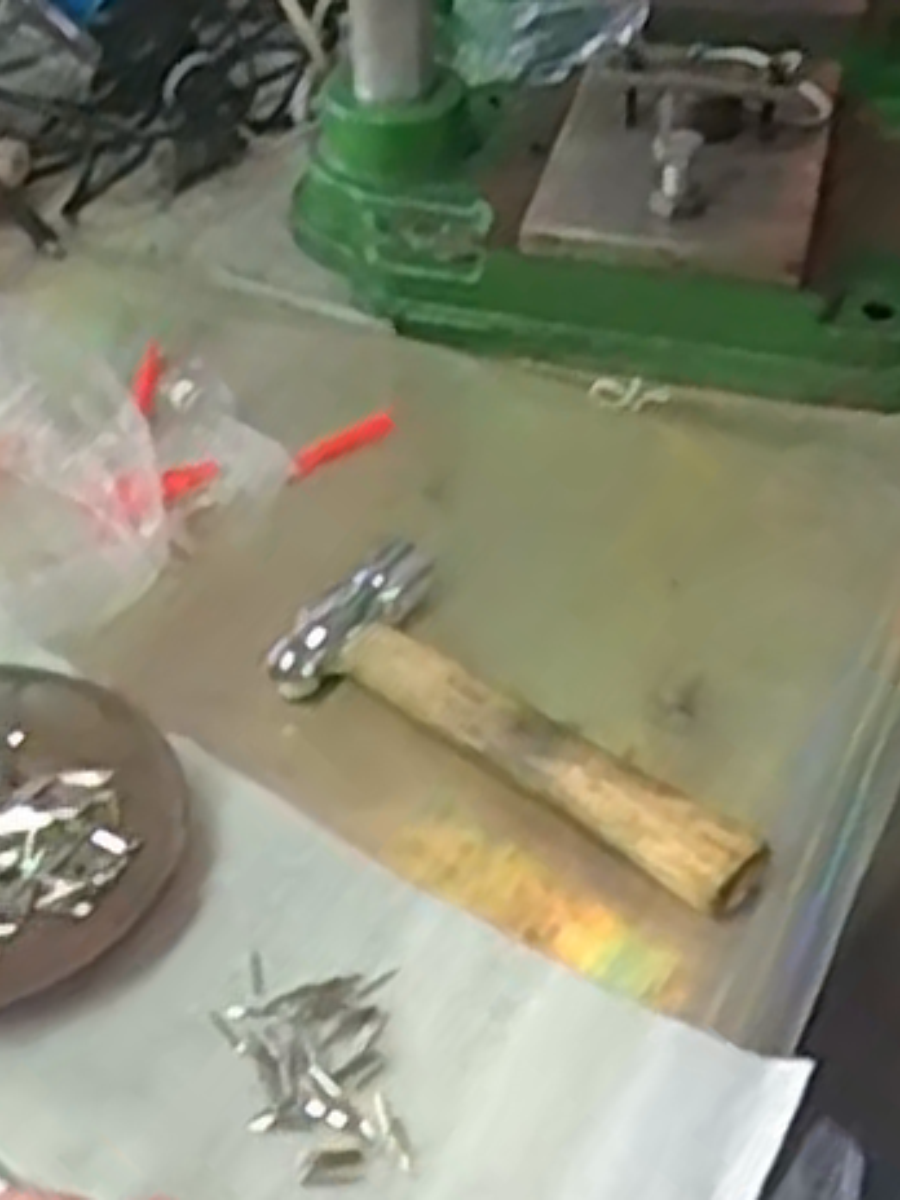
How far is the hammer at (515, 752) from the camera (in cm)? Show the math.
Edge pixels: (298, 612), (766, 854)
Actual span across the view ≈ 14.7 cm
Span in pixels = sqrt((766 - 298)^2 + (854 - 612)^2) = 527 px
Focal length ≈ 1750 px
Distance = focal length * actual span / span in pixels = 1750 * 14.7 / 527 = 48.8 cm
